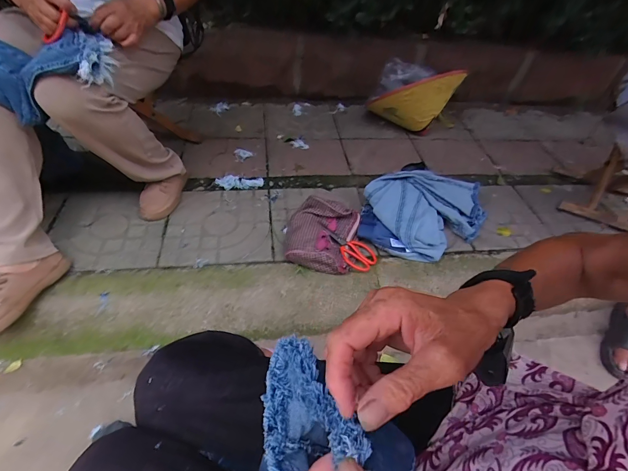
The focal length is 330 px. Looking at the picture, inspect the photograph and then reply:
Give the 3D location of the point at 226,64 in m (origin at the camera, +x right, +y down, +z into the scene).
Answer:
(-0.364, -0.708, 1.351)

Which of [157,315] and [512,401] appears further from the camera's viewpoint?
[157,315]

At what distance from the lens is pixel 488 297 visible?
0.26m

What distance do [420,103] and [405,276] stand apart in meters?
0.73

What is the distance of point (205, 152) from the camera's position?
1.19m

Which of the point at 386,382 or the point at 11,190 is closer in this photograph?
the point at 386,382

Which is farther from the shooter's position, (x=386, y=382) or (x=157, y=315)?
(x=157, y=315)

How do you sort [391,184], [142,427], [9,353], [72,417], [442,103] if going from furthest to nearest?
[442,103] > [391,184] > [9,353] > [72,417] > [142,427]

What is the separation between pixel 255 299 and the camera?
80.8 centimetres

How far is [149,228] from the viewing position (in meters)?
0.92

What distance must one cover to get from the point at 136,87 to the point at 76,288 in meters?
0.50

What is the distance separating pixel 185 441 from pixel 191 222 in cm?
72.1

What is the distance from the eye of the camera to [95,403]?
668mm

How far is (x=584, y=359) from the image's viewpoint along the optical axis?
2.870 ft

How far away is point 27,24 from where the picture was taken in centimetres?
74.1

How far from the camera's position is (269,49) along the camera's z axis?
1249mm

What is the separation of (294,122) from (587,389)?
1259mm

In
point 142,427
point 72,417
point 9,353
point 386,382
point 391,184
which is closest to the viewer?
point 386,382

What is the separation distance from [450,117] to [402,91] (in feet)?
1.39

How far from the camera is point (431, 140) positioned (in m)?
1.39

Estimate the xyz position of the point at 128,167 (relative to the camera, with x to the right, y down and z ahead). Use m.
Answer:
(-0.480, -0.175, 0.845)

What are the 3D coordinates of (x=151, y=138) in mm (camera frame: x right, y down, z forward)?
(-437, -262, 879)

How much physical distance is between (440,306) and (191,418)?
10.16 inches
